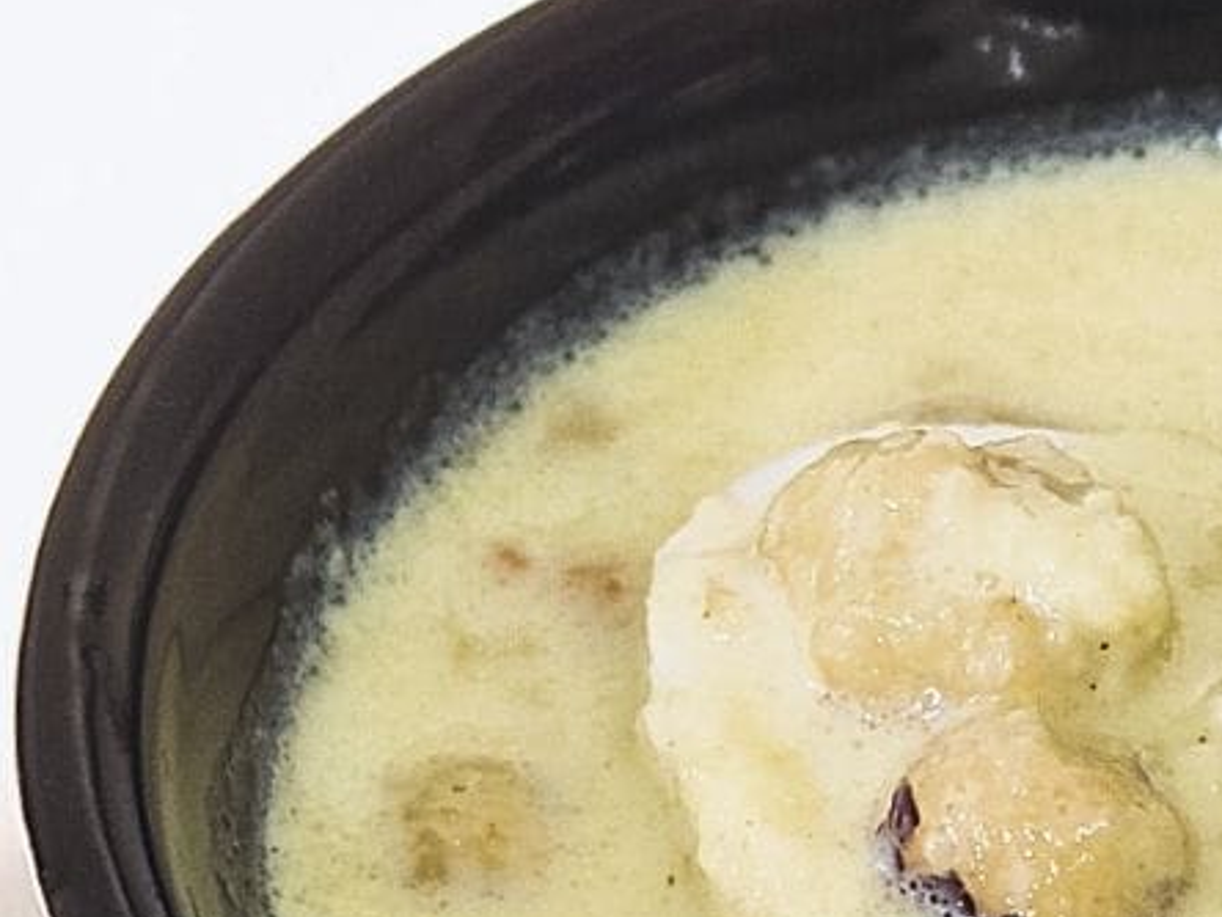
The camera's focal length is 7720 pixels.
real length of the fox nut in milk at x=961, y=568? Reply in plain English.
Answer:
0.019 m end to end.
